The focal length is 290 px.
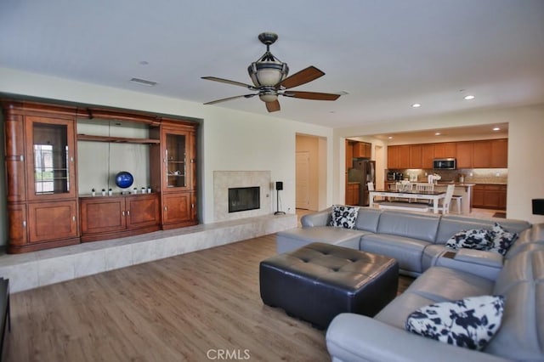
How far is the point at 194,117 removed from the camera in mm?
5559

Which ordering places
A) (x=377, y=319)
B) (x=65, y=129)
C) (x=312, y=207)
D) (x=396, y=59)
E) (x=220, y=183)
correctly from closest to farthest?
(x=377, y=319)
(x=396, y=59)
(x=65, y=129)
(x=220, y=183)
(x=312, y=207)

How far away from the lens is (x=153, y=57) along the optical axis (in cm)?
330

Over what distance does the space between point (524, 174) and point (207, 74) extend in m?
6.23

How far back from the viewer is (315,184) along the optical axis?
9406mm

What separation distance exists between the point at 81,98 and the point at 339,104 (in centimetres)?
433

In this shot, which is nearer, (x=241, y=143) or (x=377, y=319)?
(x=377, y=319)

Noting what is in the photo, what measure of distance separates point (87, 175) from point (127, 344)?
3380 millimetres

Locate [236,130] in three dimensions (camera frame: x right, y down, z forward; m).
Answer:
(-0.76, -1.08, 6.22)

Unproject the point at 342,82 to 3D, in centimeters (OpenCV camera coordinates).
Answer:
(101, -143, 420)

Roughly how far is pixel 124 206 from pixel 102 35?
2829mm

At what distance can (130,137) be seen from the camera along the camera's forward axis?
522cm

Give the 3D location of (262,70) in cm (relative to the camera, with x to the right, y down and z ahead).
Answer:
(-9, -97, 255)

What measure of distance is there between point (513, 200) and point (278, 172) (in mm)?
4953

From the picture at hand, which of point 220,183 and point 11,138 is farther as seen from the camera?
point 220,183

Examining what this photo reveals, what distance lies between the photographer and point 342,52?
10.4 ft

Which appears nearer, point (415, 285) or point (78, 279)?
point (415, 285)

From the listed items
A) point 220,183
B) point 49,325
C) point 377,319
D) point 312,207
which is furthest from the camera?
point 312,207

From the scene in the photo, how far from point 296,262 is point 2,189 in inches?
165

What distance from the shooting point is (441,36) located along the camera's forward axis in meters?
2.78

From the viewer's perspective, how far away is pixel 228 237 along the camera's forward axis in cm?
555

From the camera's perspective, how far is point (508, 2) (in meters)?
2.19

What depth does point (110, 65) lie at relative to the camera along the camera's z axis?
3514mm
